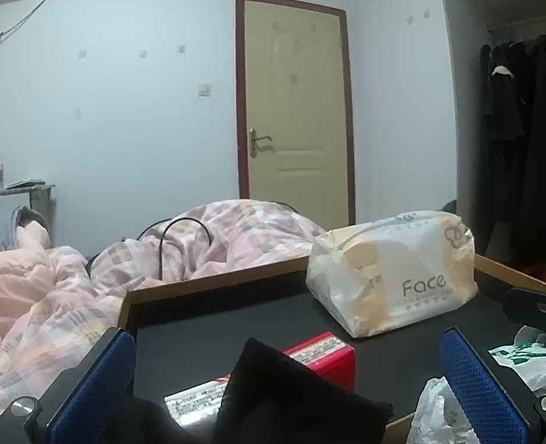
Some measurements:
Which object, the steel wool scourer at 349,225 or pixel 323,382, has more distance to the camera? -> This photo doesn't show any steel wool scourer.
Is a pink plaid quilt in the frame? Write 1 for yes and 0 for no. -> 1
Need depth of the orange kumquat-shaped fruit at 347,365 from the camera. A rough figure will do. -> I can't tell, because I don't see any orange kumquat-shaped fruit.
